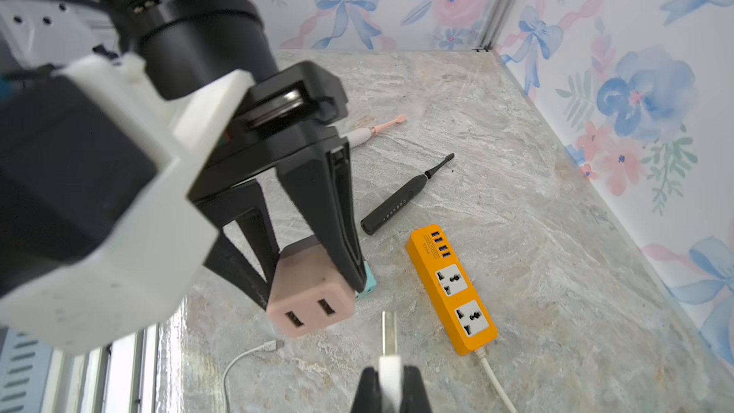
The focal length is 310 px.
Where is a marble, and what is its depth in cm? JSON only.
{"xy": [637, 412], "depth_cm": 40.5}
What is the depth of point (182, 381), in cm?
32.3
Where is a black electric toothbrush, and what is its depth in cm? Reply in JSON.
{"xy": [403, 195], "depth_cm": 48.1}
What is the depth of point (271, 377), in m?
0.342
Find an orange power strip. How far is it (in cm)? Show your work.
Position in the image: (466, 320)
Edges: (430, 298), (469, 278)
Size in pixels = √((469 - 430)² + (298 - 278)²) = 44 px
True size ≈ 5.7 cm
Depth = focal length · true size / size in pixels = 310 · 5.7 / 44 = 40.2 cm
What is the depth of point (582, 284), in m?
0.489
